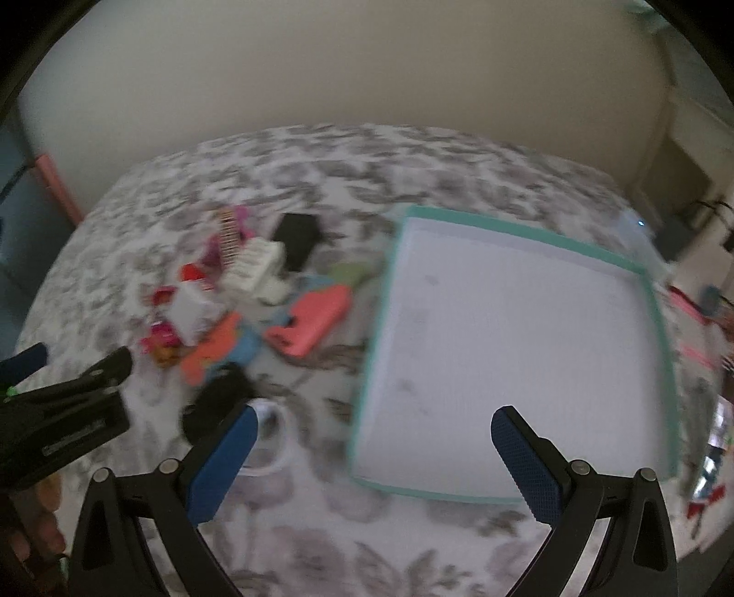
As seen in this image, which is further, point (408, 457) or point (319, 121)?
point (319, 121)

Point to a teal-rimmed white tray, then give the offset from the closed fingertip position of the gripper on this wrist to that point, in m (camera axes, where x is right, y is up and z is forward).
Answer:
(390, 276), offset (0.013, 0.072, 0.079)

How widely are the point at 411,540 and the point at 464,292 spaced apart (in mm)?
195

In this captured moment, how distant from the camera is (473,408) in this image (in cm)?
18.3

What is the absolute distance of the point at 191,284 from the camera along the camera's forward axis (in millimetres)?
204

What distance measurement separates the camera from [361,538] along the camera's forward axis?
0.479 ft

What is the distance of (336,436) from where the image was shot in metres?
0.18

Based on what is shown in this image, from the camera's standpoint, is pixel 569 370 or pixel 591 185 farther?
pixel 591 185

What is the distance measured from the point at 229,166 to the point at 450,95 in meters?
0.40

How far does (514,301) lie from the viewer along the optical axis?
0.22m

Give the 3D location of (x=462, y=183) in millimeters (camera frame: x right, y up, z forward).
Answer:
(107, 166, 293)

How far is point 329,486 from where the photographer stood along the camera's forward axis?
165mm

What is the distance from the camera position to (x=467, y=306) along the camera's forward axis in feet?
0.72

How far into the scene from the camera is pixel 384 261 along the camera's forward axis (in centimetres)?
25.1

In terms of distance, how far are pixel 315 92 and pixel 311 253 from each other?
396 mm

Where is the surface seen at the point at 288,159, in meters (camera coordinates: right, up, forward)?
(-0.124, 0.244, 0.356)

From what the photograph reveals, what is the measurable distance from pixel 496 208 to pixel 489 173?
79mm

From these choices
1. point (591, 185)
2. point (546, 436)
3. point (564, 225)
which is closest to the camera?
point (546, 436)

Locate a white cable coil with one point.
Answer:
(271, 436)
